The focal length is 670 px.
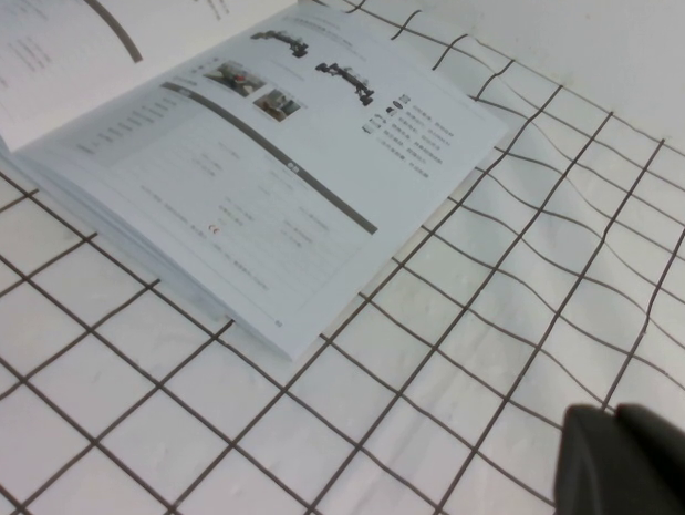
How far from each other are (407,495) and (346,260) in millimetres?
141

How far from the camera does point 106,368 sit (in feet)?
1.07

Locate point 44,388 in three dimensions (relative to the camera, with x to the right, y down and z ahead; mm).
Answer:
(-139, 61, 315)

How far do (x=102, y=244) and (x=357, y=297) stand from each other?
0.15 m

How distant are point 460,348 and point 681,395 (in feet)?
0.44

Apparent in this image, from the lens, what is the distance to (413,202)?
449mm

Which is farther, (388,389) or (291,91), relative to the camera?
(291,91)

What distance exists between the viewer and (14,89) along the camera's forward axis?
40.4 cm

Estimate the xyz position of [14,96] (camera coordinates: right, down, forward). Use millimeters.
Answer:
(-193, -95, 403)

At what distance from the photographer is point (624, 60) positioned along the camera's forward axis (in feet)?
1.83

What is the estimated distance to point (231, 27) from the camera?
52.2 cm

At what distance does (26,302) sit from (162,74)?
0.657 ft

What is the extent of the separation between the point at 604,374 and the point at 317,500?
0.19 meters

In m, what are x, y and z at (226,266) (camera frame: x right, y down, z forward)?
(-0.064, 0.005, 0.372)

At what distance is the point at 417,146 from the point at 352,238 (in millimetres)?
111

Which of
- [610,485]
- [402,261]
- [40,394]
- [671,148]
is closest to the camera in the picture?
[610,485]

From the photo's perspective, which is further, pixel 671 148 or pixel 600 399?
pixel 671 148

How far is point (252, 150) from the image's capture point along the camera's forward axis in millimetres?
433

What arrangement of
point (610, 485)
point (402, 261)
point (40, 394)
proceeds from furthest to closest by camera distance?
point (402, 261), point (40, 394), point (610, 485)

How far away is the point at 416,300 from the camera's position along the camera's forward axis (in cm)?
39.7

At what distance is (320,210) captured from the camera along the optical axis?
417mm

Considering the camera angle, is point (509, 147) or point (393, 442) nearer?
point (393, 442)

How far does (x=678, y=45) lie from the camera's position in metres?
0.53
